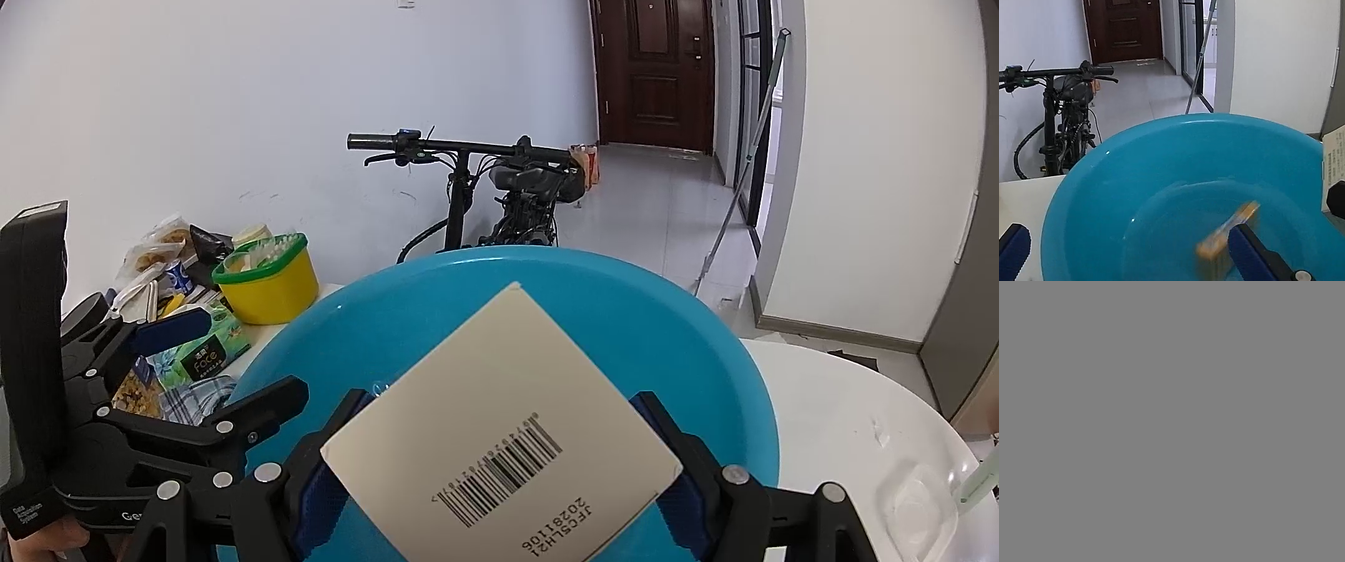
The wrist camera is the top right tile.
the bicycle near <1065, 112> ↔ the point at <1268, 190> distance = 111 cm
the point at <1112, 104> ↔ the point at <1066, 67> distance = 64 cm
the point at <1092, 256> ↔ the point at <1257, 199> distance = 24 cm
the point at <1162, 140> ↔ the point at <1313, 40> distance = 164 cm
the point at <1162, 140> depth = 32 cm
